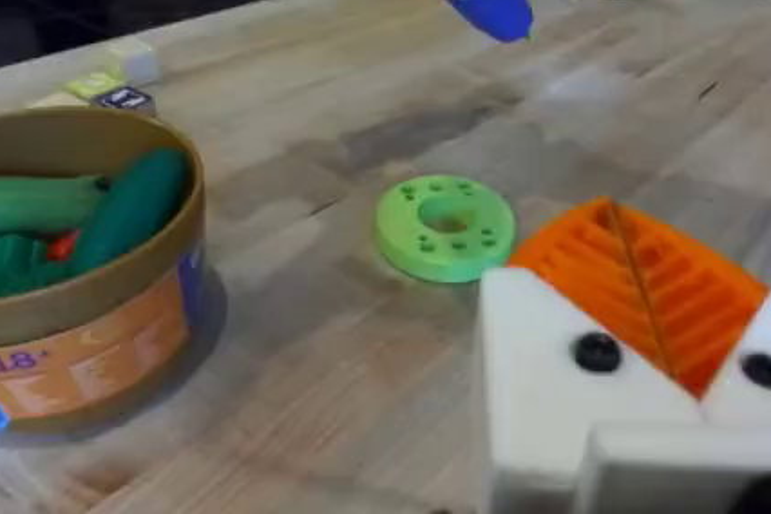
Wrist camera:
Looking at the picture, what's the actual width of the lime-green disc at (444, 230)? Give it in millimetres. Number only. -> 88
How far does the blue screwdriver at (502, 11) sit from the orange-brown bucket at (57, 352)? Give it in millimetres. Number only. -> 277
how far away is the blue screwdriver at (502, 11) from the camera in this shot
Give it in millimetres. Number only. -> 380
Does the orange-brown bucket at (57, 352) or the lime-green disc at (444, 230) sit farther from the camera? -> lime-green disc
